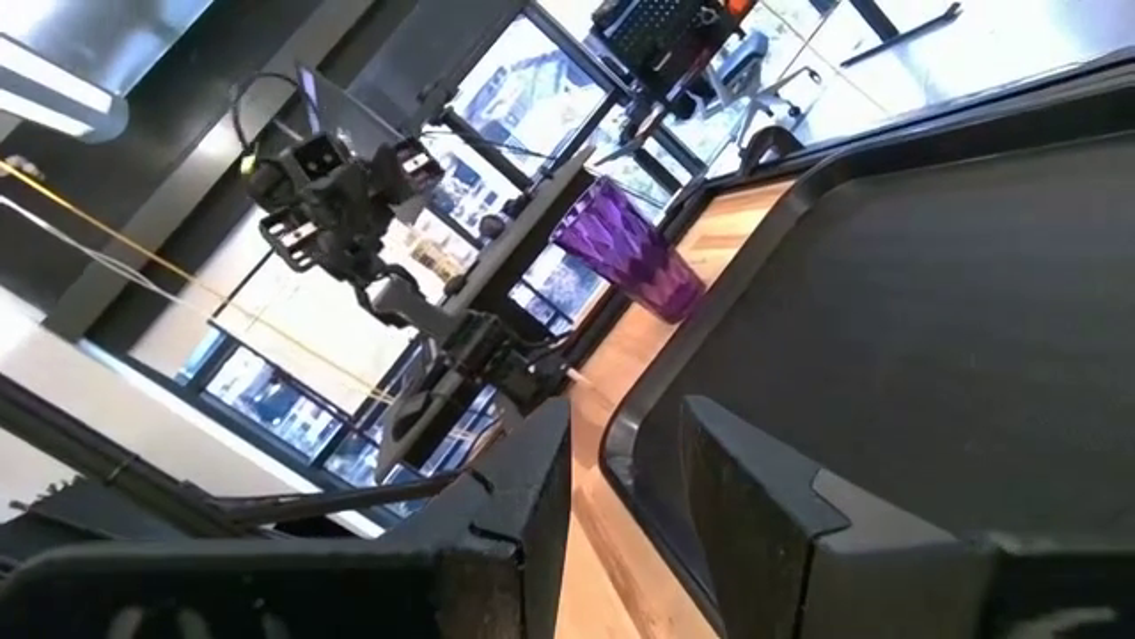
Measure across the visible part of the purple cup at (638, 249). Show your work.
Real size ≈ 6.9 cm
Endpoints: (613, 283), (654, 230)
Size in pixels = √((654 - 613)² + (283 - 230)²) = 67 px
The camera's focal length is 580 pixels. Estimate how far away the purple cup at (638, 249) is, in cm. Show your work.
Distance = focal length × real size / size in pixels = 580 × 6.9 / 67 = 59.7 cm
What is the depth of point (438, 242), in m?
1.580
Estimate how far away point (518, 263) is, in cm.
115.3
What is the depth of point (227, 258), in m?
3.288
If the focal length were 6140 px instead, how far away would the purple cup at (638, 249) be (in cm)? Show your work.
Distance = focal length × real size / size in pixels = 6140 × 6.9 / 67 = 632.3 cm
